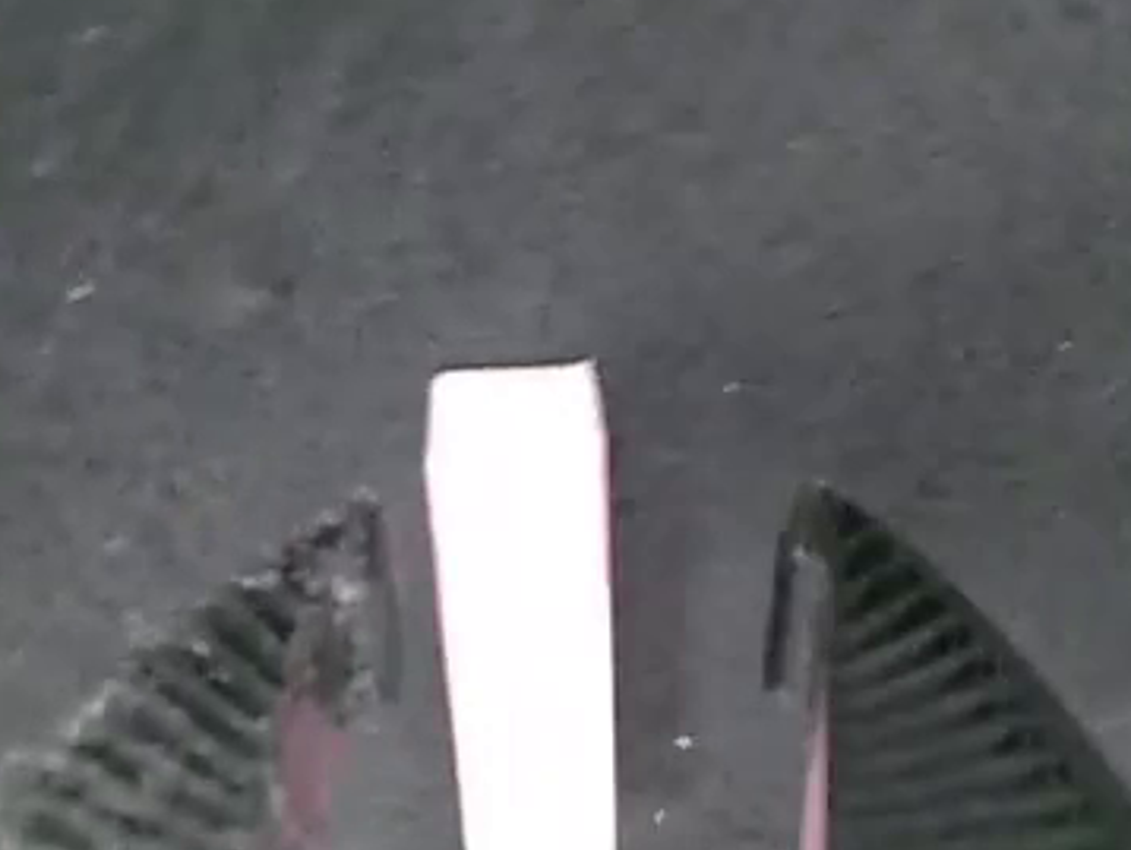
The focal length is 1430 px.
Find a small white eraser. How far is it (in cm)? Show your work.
Position in the image: (516, 434)
Edges: (444, 639), (611, 631)
Size in the image = √((611 - 444)² + (639 - 631)²) = 167 px
True size ≈ 1.7 cm
Depth = focal length × true size / size in the image = 1430 × 1.7 / 167 = 14.6 cm
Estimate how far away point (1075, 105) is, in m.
0.137
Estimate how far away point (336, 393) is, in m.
0.150
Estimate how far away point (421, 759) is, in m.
0.172
